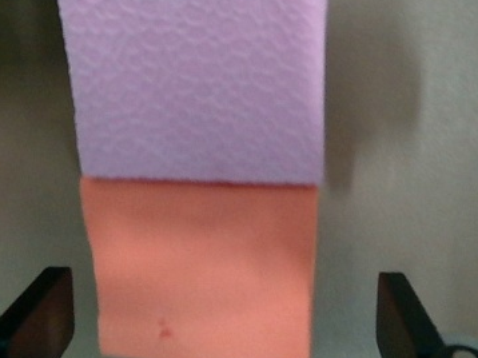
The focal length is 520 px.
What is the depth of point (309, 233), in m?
0.129
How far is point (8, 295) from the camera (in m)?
0.221
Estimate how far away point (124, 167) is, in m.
0.126
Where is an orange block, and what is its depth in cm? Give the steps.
Position in the image: (206, 265)
Endpoints: (95, 272), (313, 281)
Size in the image = √((313 − 95)² + (281 − 272)²) = 218 px
True size ≈ 5.8 cm
Distance from the camera = focal length × true size ÷ size in the image = 520 × 5.8 ÷ 218 = 13.8 cm
